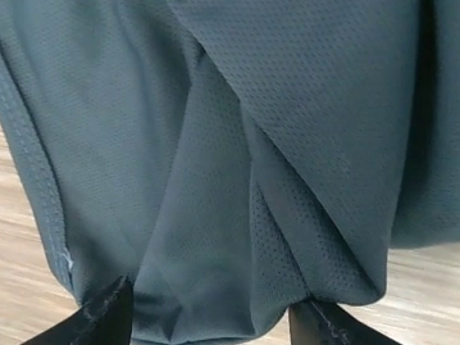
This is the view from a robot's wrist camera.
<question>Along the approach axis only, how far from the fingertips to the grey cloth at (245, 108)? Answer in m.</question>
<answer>0.020m</answer>
